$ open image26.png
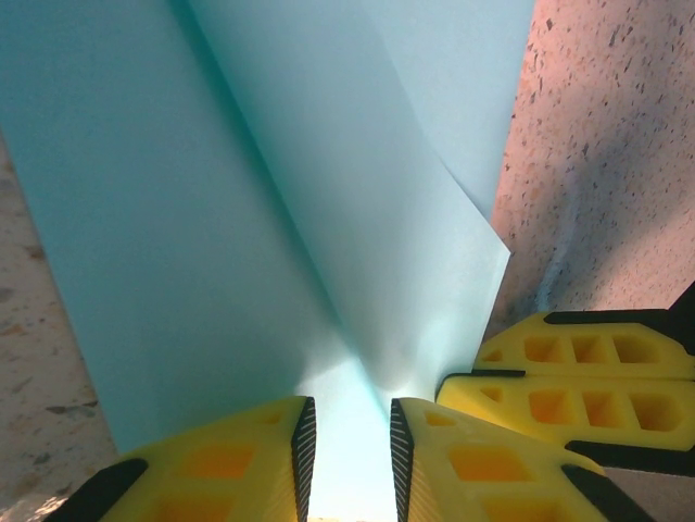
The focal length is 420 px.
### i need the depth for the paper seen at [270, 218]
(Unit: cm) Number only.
7.4

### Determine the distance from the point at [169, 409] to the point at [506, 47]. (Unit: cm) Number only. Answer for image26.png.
10.3

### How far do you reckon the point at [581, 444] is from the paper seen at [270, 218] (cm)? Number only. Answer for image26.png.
8.9

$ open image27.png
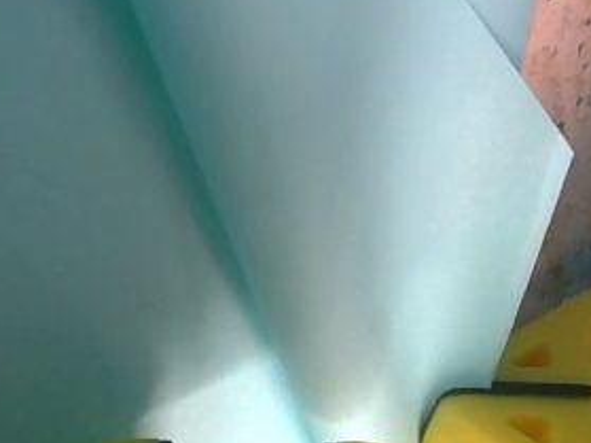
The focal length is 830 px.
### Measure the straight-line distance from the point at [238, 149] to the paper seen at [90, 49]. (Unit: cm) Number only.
2.1

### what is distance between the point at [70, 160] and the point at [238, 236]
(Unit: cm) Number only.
2.4

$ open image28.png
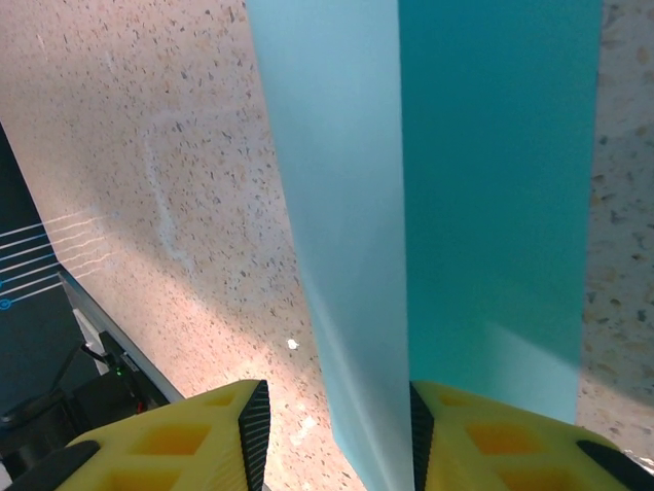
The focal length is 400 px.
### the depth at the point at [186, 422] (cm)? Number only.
6.9

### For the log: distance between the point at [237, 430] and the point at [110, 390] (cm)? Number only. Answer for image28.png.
48.4

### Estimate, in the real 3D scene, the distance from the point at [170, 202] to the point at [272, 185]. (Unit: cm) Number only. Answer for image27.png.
1.3

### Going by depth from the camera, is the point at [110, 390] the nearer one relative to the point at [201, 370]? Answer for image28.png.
No

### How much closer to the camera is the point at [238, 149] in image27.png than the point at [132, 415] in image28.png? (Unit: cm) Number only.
37.9

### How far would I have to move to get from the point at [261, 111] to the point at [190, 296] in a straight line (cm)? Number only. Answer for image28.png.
15.8

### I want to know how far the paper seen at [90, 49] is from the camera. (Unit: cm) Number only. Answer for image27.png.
7.0

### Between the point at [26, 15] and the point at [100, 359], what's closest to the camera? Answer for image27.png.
point at [26, 15]

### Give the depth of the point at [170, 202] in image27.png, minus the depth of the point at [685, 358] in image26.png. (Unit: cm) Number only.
-2.8

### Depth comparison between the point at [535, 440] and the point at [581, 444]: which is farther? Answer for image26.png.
point at [581, 444]

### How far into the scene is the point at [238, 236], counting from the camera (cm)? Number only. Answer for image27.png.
9.2

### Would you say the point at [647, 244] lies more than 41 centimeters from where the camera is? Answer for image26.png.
No

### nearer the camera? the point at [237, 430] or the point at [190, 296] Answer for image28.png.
point at [237, 430]

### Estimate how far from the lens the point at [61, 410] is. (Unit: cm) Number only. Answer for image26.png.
6.5

